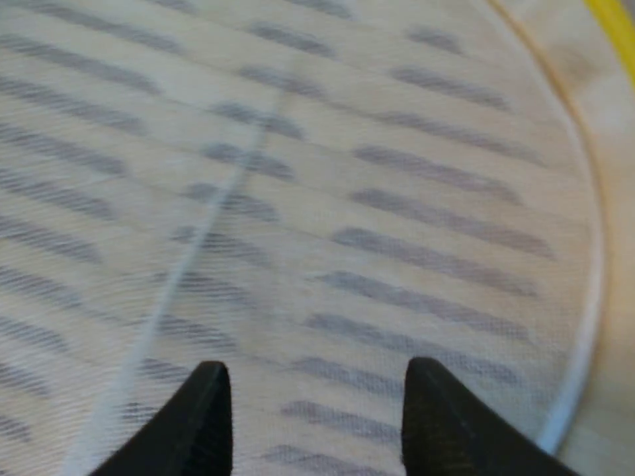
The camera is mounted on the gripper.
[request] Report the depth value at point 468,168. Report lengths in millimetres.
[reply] 197 mm
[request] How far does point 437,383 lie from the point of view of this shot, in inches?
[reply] 4.0 in
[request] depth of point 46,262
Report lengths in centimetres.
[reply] 18.6 cm
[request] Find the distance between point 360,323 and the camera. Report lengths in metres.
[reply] 0.191 m
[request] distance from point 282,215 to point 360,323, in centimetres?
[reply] 4.3 cm
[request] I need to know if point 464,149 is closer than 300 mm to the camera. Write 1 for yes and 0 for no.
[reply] 1
